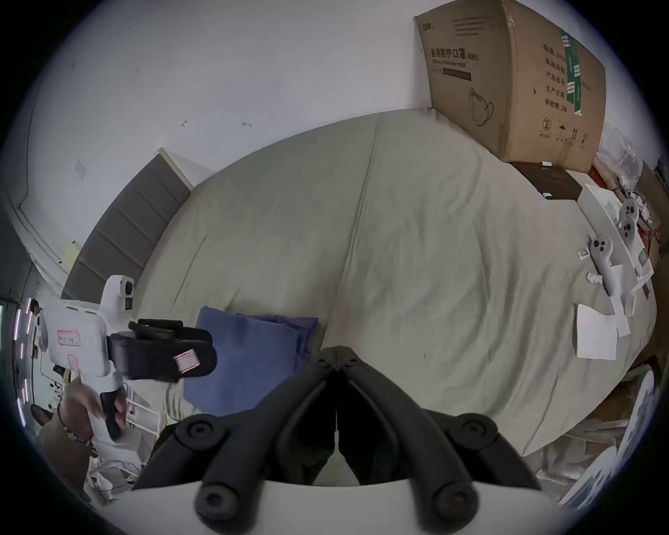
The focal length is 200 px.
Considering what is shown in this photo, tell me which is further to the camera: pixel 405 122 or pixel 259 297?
pixel 405 122

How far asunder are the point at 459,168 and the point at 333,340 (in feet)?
1.520

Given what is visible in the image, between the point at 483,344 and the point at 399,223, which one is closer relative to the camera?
the point at 483,344

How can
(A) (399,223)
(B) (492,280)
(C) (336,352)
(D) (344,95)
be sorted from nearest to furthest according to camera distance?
(C) (336,352)
(B) (492,280)
(A) (399,223)
(D) (344,95)

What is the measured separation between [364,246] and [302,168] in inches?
15.89

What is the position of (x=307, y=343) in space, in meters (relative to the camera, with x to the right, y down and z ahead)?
(-0.038, 0.104, 0.257)

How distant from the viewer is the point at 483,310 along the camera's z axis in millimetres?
213

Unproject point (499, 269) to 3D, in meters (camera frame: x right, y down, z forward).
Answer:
(0.250, 0.003, 0.231)

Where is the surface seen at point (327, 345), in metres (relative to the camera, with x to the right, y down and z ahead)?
(-0.009, 0.106, 0.256)

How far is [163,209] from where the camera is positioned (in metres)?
0.819

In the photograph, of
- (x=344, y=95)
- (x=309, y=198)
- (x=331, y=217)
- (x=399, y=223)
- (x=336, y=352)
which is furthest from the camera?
(x=344, y=95)

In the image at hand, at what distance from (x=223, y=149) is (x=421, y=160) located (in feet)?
3.448

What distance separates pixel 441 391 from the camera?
18.1 centimetres

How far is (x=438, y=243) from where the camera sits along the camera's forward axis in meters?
0.288

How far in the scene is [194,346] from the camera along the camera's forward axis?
0.157 meters

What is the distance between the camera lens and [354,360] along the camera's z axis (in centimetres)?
8.8

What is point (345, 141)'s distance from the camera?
602 millimetres

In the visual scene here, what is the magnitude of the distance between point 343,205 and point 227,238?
0.326m

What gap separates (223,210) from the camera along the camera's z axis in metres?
0.597

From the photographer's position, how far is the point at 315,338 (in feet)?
0.874

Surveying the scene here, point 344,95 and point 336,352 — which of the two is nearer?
point 336,352

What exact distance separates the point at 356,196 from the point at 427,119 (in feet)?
1.846

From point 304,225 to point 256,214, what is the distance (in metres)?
0.183
